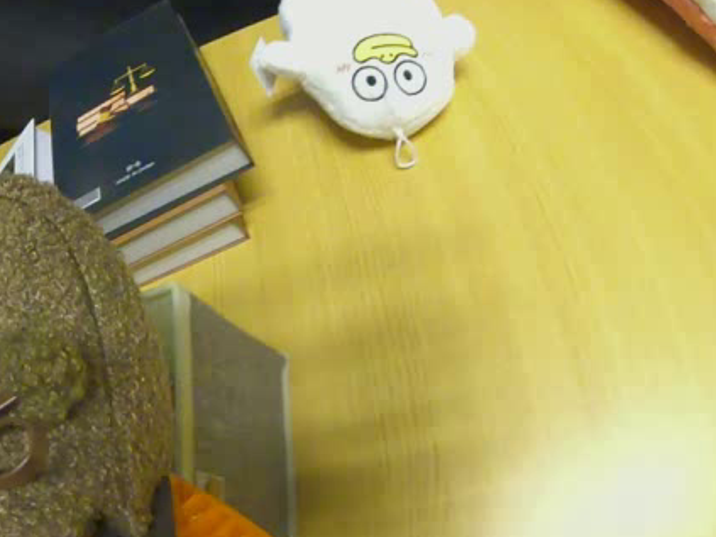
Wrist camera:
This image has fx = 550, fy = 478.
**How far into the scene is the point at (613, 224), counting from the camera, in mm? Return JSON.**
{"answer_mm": 407}

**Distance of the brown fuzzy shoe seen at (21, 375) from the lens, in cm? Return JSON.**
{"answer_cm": 10.6}

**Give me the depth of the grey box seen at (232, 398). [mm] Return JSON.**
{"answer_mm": 294}

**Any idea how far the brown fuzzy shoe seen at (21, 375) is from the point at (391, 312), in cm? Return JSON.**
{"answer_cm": 33.8}

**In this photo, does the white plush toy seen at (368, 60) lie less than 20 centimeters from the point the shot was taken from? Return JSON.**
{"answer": false}

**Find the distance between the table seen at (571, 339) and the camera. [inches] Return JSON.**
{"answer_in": 14.9}

